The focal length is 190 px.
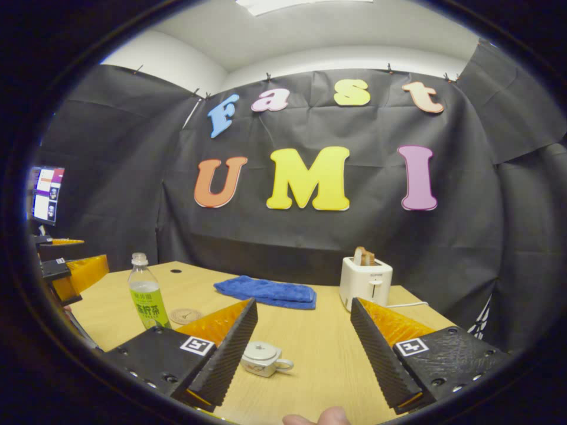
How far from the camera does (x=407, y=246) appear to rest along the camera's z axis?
587 mm

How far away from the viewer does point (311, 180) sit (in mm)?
757

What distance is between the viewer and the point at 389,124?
66.7cm

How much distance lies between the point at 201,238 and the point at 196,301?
18.54 inches

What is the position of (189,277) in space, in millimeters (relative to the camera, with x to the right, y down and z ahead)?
(-417, 311, 692)

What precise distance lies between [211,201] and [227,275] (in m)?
0.42

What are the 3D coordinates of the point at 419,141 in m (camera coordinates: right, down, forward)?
(0.564, -0.355, 0.588)

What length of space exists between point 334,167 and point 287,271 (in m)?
0.53

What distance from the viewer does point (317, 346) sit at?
29.3cm

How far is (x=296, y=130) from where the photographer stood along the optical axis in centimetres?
83.1

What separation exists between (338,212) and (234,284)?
50.3cm

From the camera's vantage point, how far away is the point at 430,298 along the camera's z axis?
0.50 meters

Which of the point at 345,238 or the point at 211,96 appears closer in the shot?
the point at 345,238

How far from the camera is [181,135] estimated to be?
1142 mm

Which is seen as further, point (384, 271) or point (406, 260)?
point (406, 260)

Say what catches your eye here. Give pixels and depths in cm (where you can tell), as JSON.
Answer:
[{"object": "toaster", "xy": [365, 283], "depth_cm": 43.0}, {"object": "small white teapot", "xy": [262, 358]}]

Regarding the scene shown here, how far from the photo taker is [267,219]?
0.79 m

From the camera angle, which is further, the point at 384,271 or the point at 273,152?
the point at 273,152
